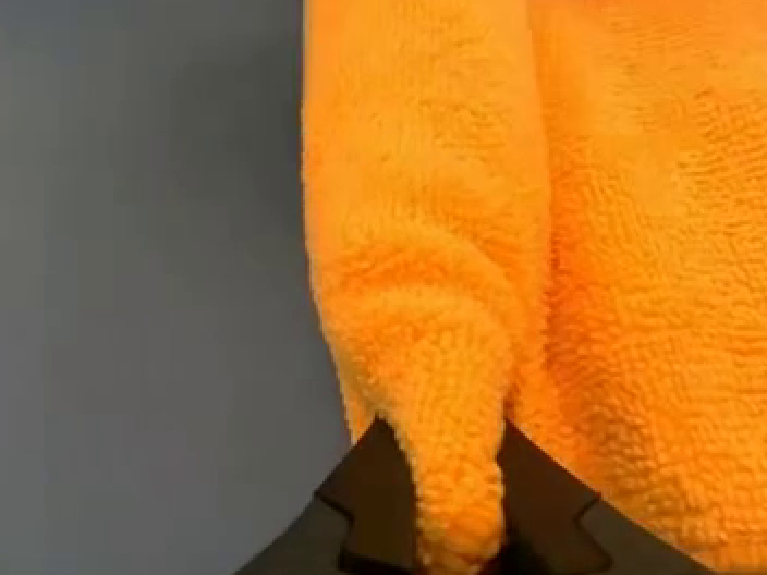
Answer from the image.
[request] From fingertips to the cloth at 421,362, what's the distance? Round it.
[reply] 2 centimeters
